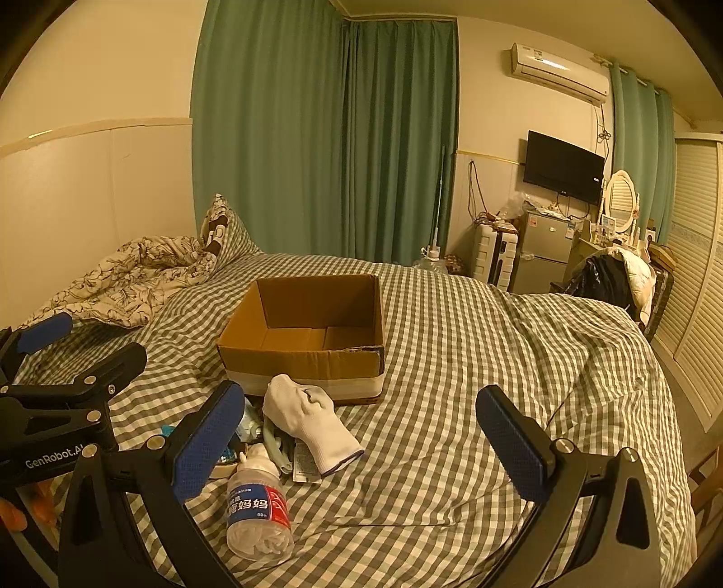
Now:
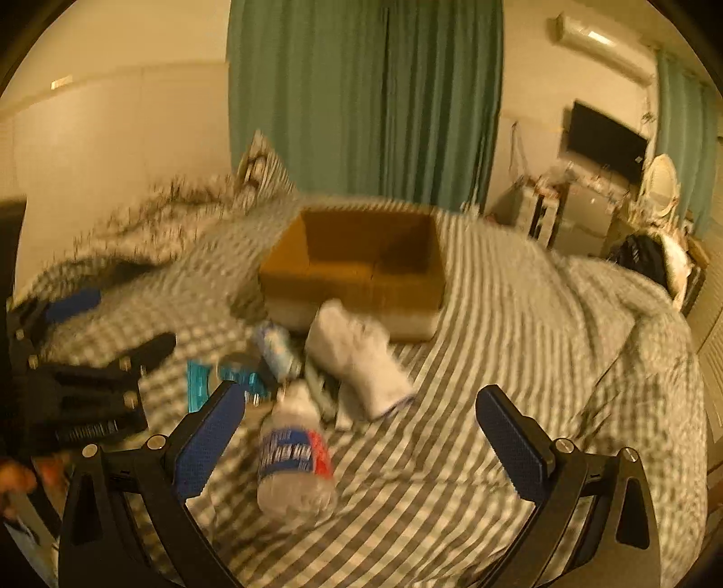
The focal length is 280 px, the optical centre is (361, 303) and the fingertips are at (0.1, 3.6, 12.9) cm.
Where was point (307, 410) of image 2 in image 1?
[267, 466]
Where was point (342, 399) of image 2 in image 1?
[297, 457]
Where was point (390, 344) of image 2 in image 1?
[338, 407]
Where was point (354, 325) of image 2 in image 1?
[302, 395]
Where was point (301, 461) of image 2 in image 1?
[261, 511]
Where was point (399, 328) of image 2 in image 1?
[345, 392]
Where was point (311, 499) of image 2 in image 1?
[273, 542]
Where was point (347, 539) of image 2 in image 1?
[305, 575]
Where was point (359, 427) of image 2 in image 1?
[313, 481]
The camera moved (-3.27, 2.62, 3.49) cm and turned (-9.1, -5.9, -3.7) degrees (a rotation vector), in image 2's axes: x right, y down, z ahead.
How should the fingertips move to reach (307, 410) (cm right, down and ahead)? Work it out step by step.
Match in image 1: (267, 466)
Lens distortion: too large to triangulate
Depth by eye ≈ 25.2 cm
Right of the camera ≈ -5.2 cm
Down from the camera ≈ 10.3 cm
Offset = (right, down, depth) - fingertips = (-5.2, 10.3, 25.2) - (0.1, 3.6, 12.9) = (-5.3, 6.7, 12.3) cm
Would closing now pinch that exact spot? no
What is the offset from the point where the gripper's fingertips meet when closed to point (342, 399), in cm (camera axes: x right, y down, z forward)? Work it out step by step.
Match in image 1: (297, 457)
Lens distortion: too large to triangulate
Depth by eye ≈ 27.4 cm
Right of the camera ≈ -1.9 cm
Down from the camera ≈ 9.8 cm
Offset = (right, down, depth) - fingertips = (-1.9, 9.8, 27.4) - (0.1, 3.6, 12.9) = (-2.0, 6.2, 14.5) cm
Would closing now pinch that exact spot? no
